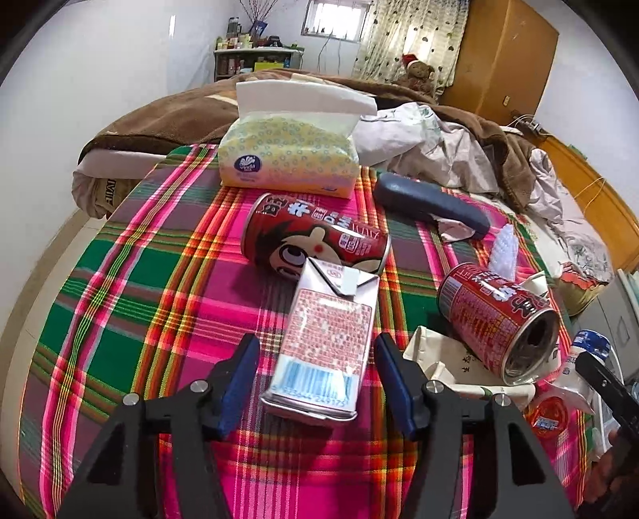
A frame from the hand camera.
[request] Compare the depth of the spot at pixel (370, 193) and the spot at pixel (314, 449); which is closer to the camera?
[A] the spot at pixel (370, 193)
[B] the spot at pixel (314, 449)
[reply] [B]
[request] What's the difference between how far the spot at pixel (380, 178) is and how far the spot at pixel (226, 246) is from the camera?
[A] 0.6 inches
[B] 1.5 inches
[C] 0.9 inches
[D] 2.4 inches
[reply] [D]
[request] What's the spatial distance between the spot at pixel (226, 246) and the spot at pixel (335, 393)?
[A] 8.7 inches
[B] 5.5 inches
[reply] [B]
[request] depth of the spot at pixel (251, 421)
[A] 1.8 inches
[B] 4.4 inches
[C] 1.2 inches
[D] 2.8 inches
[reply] [B]
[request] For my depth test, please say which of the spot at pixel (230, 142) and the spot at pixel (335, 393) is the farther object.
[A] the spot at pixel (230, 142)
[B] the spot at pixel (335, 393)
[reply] [A]
